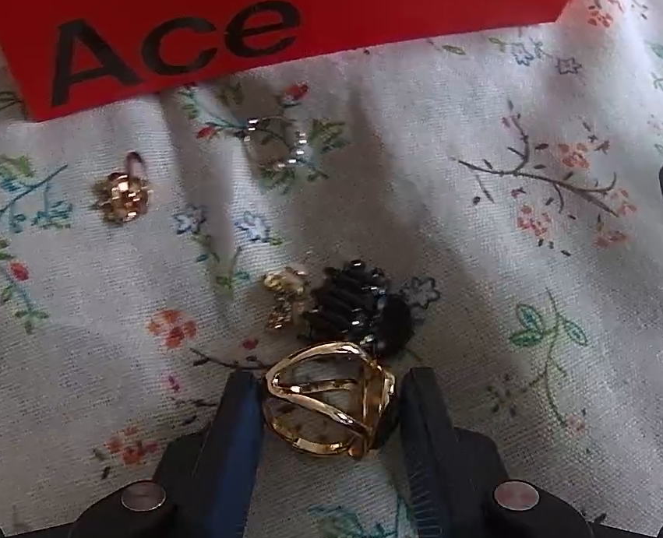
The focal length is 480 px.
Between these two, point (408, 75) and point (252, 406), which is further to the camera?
point (408, 75)

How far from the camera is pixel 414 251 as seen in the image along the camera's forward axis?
0.142 metres

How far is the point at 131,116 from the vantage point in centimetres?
15.2

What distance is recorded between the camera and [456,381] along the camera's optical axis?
0.428 ft

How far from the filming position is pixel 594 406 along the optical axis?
12.6cm

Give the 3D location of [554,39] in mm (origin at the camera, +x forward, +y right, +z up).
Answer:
(181, 80, 81)

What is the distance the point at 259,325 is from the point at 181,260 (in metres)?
0.026

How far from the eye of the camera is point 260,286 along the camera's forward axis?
0.141m

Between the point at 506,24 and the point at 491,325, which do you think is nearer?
the point at 491,325

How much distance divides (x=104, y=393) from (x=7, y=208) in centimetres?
5.7

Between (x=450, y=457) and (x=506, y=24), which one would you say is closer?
(x=450, y=457)

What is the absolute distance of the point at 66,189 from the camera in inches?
5.52

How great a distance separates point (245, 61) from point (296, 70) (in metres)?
0.015

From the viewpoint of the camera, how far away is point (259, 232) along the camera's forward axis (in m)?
0.147

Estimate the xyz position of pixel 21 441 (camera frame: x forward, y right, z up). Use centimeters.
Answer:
(11.5, -7.2, -4.1)

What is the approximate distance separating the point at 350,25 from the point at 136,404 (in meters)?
0.118

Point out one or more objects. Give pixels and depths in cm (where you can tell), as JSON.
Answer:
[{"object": "small gold charm", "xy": [286, 295], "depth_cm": 14.2}, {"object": "thin silver ring", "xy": [278, 147]}, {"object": "floral bedspread", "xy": [609, 408], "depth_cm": 12.6}, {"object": "small gold flower earring", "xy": [122, 198], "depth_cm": 14.3}, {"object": "gold openwork ring", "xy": [329, 400]}]

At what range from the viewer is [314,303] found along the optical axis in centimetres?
14.0
